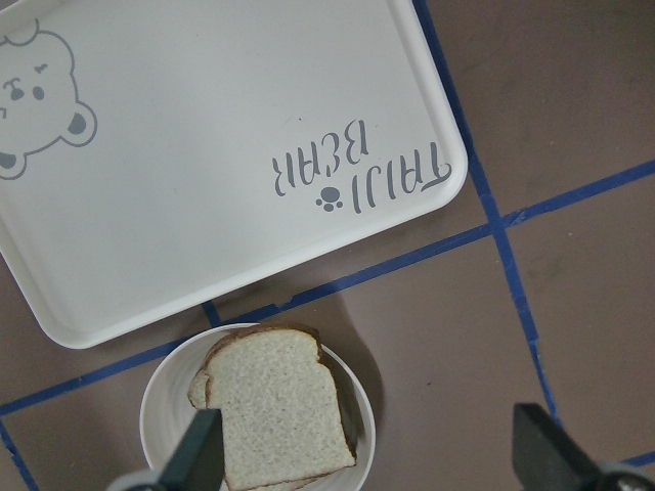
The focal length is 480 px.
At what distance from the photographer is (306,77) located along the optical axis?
360 mm

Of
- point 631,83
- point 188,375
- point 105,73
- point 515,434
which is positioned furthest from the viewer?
point 188,375

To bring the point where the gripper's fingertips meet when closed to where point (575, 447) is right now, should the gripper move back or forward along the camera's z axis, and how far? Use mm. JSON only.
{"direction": "back", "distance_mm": 42}

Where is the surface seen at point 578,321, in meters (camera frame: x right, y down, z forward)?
(0.201, 0.062, 0.384)

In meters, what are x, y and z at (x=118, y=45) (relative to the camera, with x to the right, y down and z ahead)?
(-0.162, -0.154, 0.365)

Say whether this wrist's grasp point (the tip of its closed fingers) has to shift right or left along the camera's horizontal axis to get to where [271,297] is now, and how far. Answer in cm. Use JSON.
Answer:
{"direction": "left", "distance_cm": 6.0}

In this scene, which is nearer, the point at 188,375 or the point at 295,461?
the point at 295,461

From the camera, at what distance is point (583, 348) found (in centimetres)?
38.9

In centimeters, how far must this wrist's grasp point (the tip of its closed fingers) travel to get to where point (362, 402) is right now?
23.6

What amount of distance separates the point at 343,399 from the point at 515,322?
0.513ft

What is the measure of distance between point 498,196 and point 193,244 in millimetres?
247

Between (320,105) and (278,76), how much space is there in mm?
39

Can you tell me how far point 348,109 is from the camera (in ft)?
1.189

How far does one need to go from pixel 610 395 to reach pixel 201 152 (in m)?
0.390

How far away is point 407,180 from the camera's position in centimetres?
36.9

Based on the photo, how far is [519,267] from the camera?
0.379 m

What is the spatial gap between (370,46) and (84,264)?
0.960 ft

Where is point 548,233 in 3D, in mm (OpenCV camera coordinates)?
(171, -9, 372)

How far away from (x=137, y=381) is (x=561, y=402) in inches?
14.43

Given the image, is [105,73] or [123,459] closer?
[105,73]

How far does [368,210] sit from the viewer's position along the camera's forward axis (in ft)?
1.233

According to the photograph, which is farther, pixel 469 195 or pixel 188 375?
pixel 188 375

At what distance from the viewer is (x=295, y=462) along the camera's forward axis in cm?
38.3

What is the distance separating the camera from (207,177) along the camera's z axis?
38.0 centimetres

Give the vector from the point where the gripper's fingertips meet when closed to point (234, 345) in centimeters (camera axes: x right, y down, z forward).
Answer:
(-8.3, 1.7, 19.6)

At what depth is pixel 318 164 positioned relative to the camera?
0.372 metres

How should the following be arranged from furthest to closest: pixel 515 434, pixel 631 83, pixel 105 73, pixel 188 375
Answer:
pixel 188 375, pixel 105 73, pixel 631 83, pixel 515 434
